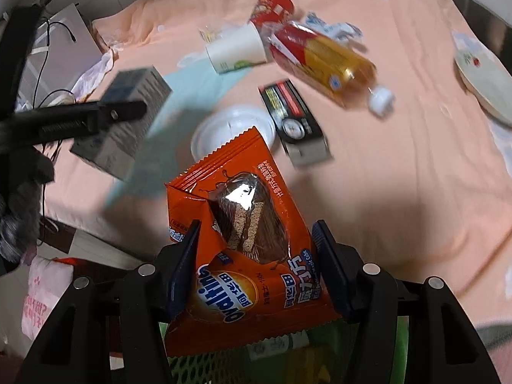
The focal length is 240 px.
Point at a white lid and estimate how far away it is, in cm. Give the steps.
Position in the image: (224, 125)
Edge pixels: (192, 138), (273, 122)
Span in pixels = sqrt((273 - 192)**2 + (138 - 122)**2) = 83 px
True span ~ 9.5 cm
Distance = focal length * true span / span in pixels = 240 * 9.5 / 83 = 27.5 cm
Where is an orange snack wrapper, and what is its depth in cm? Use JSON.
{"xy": [258, 287], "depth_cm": 8.6}
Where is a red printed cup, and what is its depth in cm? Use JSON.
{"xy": [275, 7], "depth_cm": 35.8}
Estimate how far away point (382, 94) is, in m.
0.212
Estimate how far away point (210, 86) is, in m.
0.350
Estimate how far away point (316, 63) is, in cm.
24.7
